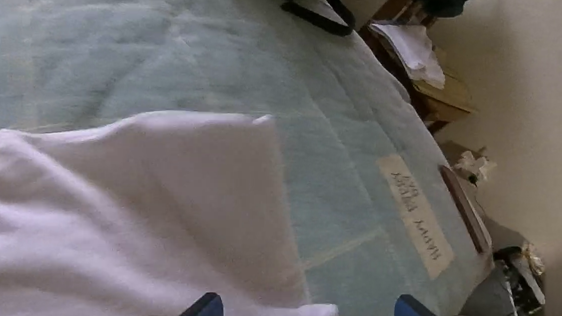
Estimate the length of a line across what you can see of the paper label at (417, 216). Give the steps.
True span ≈ 16.5 cm
Opposite edges: (389, 155), (443, 271)
Span in pixels = √((443 − 389)² + (271 − 155)²) = 128 px
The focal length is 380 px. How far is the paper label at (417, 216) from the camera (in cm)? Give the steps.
Depth = focal length × true span ÷ span in pixels = 380 × 16.5 ÷ 128 = 49.0 cm
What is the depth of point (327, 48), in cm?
53.0
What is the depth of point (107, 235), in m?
0.180
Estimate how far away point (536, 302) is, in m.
1.334
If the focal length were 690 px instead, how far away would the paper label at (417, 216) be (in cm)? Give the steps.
Depth = focal length × true span ÷ span in pixels = 690 × 16.5 ÷ 128 = 88.9 cm
